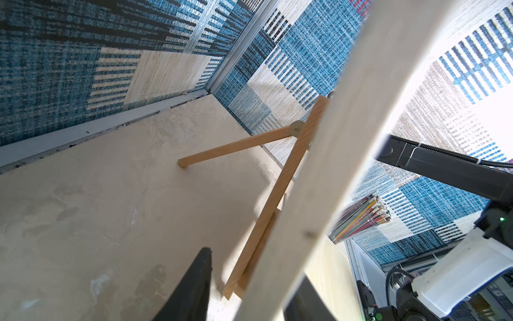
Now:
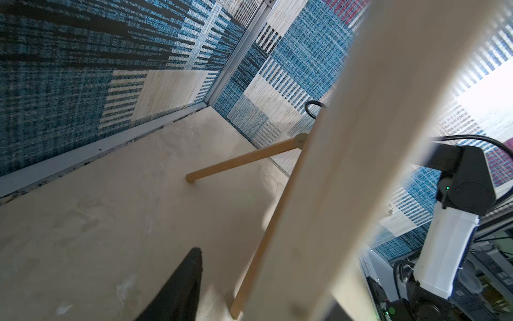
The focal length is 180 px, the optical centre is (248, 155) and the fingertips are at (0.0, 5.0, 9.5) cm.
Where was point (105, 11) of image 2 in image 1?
out of view
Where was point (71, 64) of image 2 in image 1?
[49, 36]
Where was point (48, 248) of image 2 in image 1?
[16, 236]
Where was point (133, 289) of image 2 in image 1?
[109, 284]
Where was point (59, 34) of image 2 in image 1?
[32, 0]
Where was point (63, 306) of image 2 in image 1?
[28, 300]
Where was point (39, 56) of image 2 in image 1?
[9, 24]
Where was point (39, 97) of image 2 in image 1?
[12, 71]
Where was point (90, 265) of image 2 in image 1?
[63, 257]
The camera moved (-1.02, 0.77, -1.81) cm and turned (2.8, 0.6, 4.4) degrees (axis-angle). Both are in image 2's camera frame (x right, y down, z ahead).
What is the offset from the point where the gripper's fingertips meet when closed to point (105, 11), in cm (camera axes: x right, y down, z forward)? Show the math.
Match in image 1: out of view, so can't triangulate
Estimated depth ≈ 19.2 cm
Right of the camera ≈ -15.3 cm
Down from the camera ≈ -14.5 cm
From the fingertips = (right, down, depth) - fingertips = (-15.3, -14.5, 19.2) - (0.0, 5.0, 9.5) = (-15.3, -19.5, 9.7) cm
Between the fingers? no
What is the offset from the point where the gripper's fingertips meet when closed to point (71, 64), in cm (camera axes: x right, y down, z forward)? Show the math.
Match in image 1: (49, 36)
Lens distortion: small
Without the rotation = (49, 36) rotated by (-2.8, -0.6, -4.4) degrees = (42, 62)
Parallax in x = 42 - 71 = -29 px
Pixels from centre = 42 - 248 = -206 px
Depth = (focal length × move right - pixels from centre × move ahead) / parallax = (180 × (-1.02) - (-206) × (-1.81)) / (-29) = (-183.6 - 372.86) / (-29) = -556.46 / (-29) = 19.2 cm
Right of the camera ≈ -19.0 cm
Down from the camera ≈ -9.2 cm
From the fingertips = (right, down, depth) - fingertips = (-19.0, -9.2, 19.2) - (0.0, 5.0, 9.5) = (-19.0, -14.2, 9.7) cm
Between the fingers? no
